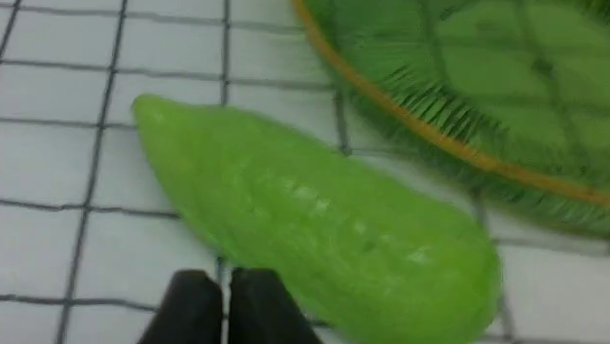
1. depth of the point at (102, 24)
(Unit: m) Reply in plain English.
The point at (102, 24) sits 0.369m from the camera.
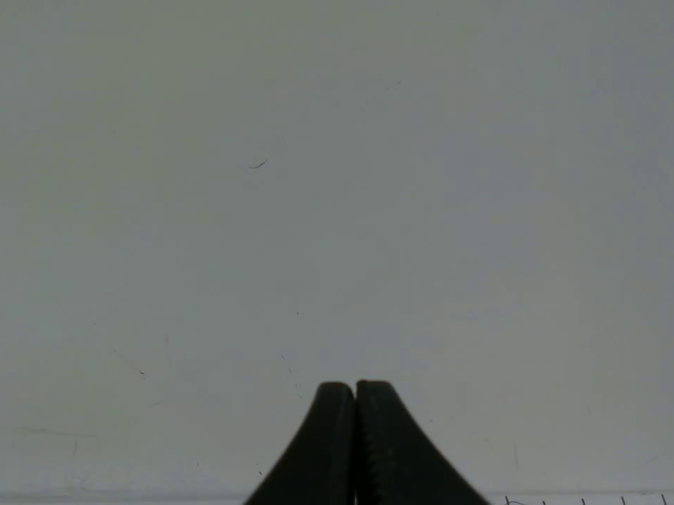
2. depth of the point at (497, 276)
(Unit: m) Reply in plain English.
The point at (497, 276) sits 0.764m from the camera.
